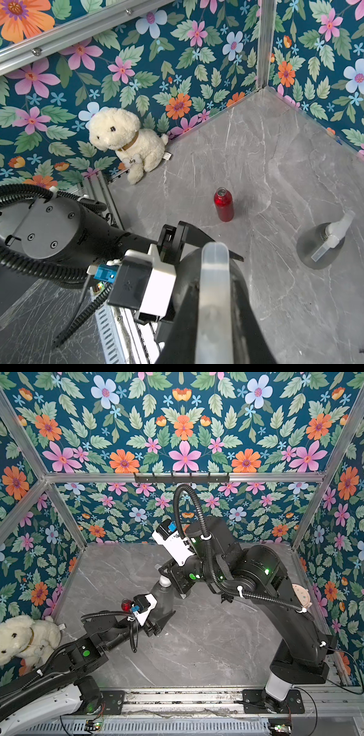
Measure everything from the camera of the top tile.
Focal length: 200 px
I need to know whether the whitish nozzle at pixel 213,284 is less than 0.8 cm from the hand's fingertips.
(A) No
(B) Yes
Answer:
A
